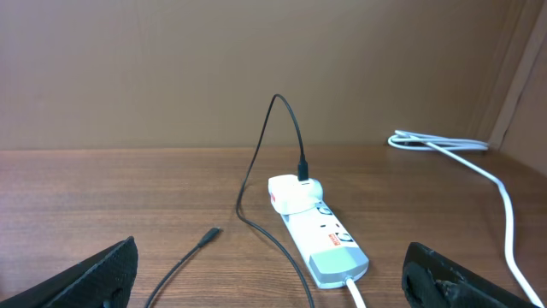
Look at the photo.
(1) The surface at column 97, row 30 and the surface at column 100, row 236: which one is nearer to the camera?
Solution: surface at column 100, row 236
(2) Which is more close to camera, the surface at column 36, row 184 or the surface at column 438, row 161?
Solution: surface at column 36, row 184
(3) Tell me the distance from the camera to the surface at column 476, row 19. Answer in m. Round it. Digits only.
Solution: 0.54
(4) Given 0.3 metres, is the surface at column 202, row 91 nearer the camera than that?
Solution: No.
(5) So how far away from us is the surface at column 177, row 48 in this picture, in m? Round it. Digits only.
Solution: 0.55
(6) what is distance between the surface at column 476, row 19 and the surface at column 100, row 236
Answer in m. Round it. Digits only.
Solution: 0.76
